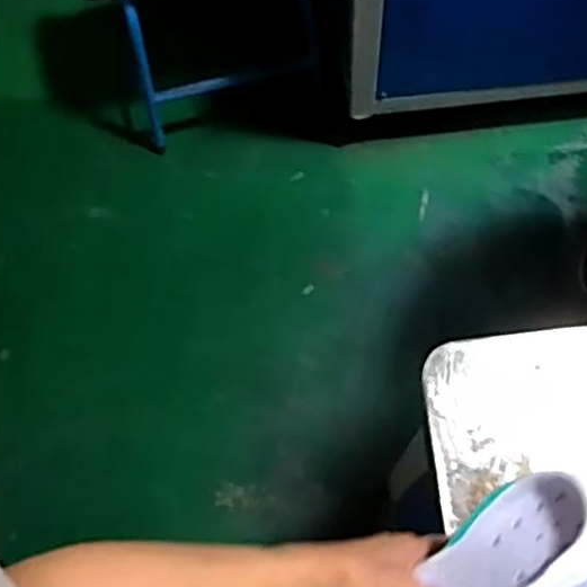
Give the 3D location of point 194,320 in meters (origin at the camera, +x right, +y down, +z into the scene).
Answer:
(-0.207, 0.064, 1.545)

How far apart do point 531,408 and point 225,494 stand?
2.731 feet

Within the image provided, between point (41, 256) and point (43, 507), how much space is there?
509 millimetres

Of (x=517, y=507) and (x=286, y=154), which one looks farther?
(x=286, y=154)

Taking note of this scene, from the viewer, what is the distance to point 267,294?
1.528m

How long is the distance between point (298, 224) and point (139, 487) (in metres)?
0.631

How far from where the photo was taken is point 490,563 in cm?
54.7

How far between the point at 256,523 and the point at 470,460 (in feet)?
2.634

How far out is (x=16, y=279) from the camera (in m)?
1.532

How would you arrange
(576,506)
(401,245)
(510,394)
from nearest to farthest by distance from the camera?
1. (576,506)
2. (510,394)
3. (401,245)

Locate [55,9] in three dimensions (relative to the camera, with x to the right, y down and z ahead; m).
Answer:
(-0.521, -0.613, 1.725)

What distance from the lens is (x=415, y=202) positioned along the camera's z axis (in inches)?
61.08

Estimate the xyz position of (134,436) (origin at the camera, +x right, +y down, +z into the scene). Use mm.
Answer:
(-328, 301, 1497)

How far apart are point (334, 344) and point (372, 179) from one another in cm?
36.3

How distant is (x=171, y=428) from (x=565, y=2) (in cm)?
112.7

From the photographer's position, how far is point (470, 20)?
1.488 metres

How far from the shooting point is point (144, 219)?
61.12 inches

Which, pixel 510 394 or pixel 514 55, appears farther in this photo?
pixel 514 55

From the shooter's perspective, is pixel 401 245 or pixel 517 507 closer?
pixel 517 507

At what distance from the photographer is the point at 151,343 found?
60.67 inches

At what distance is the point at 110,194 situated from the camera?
1619 millimetres

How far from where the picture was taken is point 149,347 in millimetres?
1540

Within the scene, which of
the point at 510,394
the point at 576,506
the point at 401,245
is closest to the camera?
the point at 576,506
